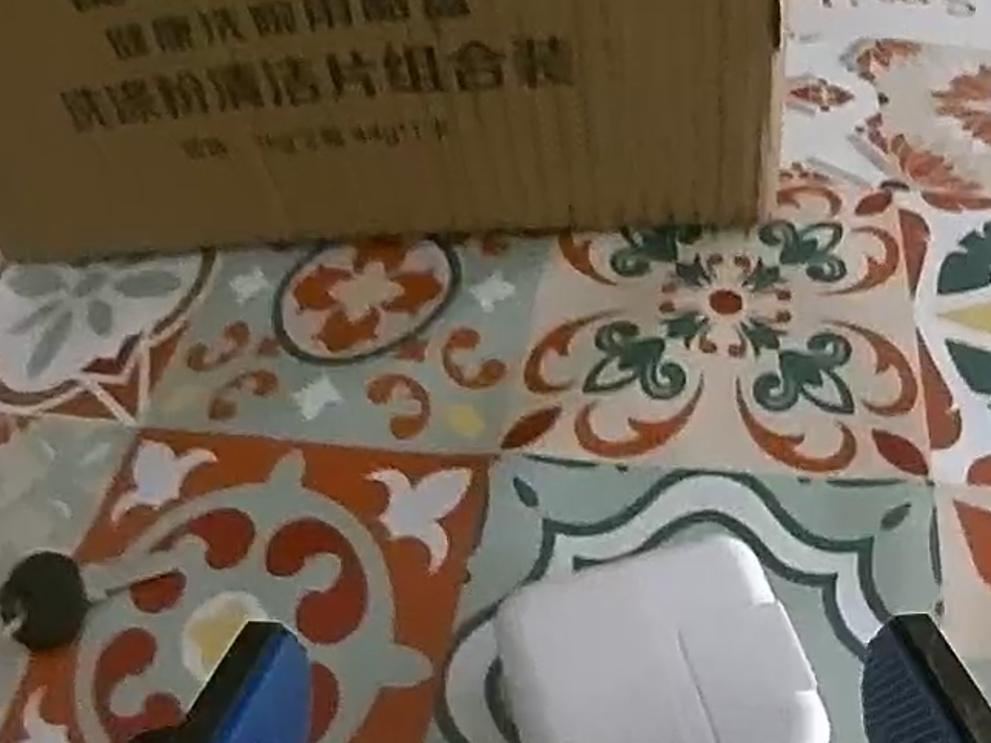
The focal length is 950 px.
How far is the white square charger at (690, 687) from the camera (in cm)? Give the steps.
Real size: about 4.4 cm
Edge pixels: (516, 742), (805, 652)
Apparent size = sqrt((805 - 516)^2 + (742 - 652)^2) = 303 px
Depth = focal length * real size / apparent size = 950 * 4.4 / 303 = 13.8 cm
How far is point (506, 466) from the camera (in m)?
0.198
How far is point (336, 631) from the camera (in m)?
0.175
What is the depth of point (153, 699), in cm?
16.6
